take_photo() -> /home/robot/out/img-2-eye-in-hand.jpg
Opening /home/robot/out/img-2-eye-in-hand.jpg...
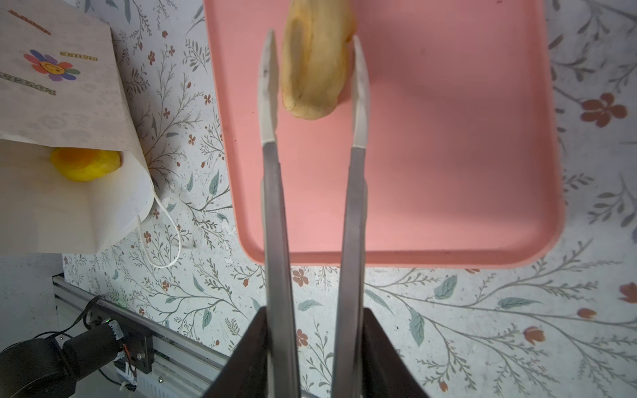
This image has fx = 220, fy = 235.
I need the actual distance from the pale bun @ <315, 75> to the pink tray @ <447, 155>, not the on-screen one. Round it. Approx. 11cm.
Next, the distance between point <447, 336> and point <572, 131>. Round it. Approx. 16cm.
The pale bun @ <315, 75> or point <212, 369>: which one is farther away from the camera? Point <212, 369>.
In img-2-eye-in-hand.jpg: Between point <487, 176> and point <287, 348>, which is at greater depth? Point <487, 176>.
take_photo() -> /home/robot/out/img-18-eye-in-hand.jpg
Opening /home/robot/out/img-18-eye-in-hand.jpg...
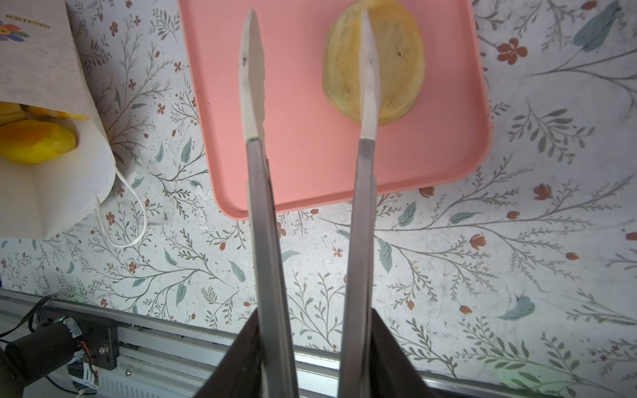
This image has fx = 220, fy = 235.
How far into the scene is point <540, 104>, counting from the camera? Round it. Approx. 17cm.
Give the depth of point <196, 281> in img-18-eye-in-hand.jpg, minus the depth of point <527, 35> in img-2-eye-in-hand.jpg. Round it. 15cm.
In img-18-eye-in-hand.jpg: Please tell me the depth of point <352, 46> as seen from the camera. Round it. Approx. 15cm.
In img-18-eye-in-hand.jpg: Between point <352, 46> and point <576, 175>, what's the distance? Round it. Approx. 19cm.
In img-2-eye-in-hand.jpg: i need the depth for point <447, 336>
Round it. Approx. 18cm.
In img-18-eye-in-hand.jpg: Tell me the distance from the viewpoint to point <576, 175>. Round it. Approx. 16cm.
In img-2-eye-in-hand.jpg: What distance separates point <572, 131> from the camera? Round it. Approx. 14cm.
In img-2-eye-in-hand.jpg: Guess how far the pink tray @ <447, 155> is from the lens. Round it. Approx. 17cm.
